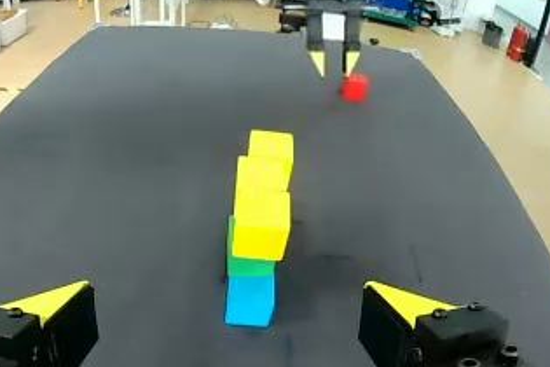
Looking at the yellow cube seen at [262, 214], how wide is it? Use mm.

31 millimetres.

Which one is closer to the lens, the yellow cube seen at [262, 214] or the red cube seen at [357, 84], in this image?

The yellow cube.

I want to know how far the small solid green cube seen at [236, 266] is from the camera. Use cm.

23.3 centimetres.

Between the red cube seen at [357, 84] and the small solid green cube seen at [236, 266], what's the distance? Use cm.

35.3 centimetres.

